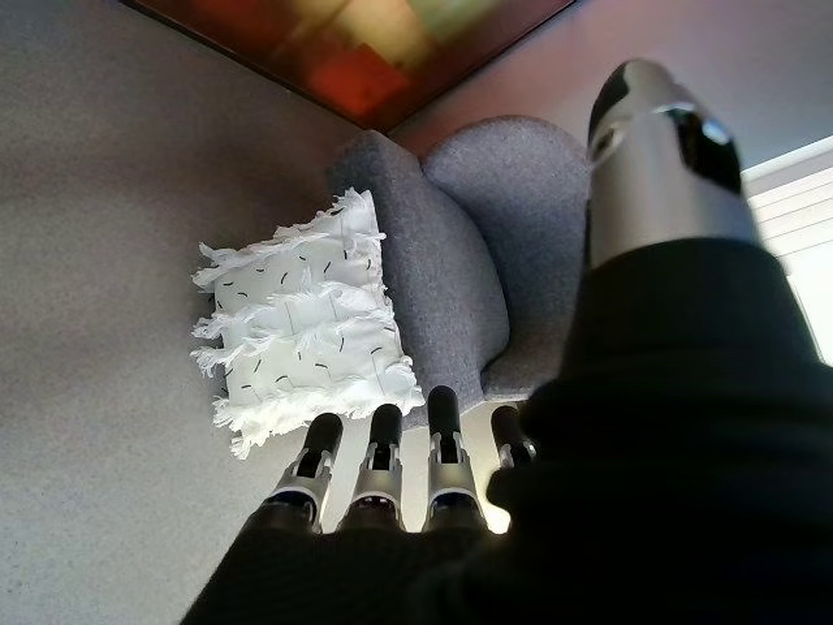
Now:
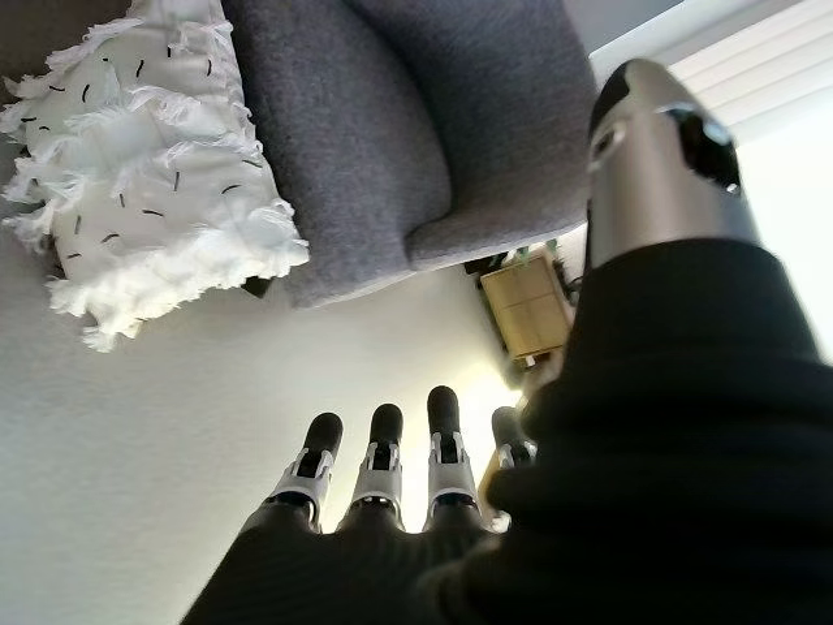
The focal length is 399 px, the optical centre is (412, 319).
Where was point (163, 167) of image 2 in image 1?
[334, 334]
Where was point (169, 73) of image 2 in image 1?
[346, 271]
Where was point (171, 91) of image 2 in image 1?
[346, 284]
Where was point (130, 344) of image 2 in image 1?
[259, 452]
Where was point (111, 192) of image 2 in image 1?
[293, 349]
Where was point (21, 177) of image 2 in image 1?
[212, 323]
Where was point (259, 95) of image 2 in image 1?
[392, 274]
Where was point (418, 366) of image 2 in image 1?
hidden
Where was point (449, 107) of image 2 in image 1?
[510, 257]
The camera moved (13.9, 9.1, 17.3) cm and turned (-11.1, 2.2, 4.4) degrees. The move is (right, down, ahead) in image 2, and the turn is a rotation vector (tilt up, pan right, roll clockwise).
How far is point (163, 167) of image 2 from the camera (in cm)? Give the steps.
Match in image 1: (334, 334)
Lens distortion: small
Corrected for the turn = (334, 334) rotated by (11.1, -2.2, -4.4) degrees = (315, 263)
Disparity in x = 315 - 163 = 152 px
Pixels from centre = 315 - 412 = -97 px
Depth = (focal length × move right - pixels from centre × move ahead) / disparity = (399 × 13.9 - (-97) × 17.3) / 152 = (5546.1 - (-1678.1)) / 152 = 7224.2 / 152 = 47.5 cm
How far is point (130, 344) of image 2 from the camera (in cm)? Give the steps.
Match in image 1: (259, 452)
Lens distortion: small
Corrected for the turn = (259, 452) rotated by (11.1, -2.2, -4.4) degrees = (256, 383)
Disparity in x = 256 - 130 = 126 px
Pixels from centre = 256 - 412 = -156 px
Depth = (focal length × move right - pixels from centre × move ahead) / disparity = (399 × 13.9 - (-156) × 17.3) / 126 = (5546.1 - (-2698.8)) / 126 = 8244.9 / 126 = 65.4 cm
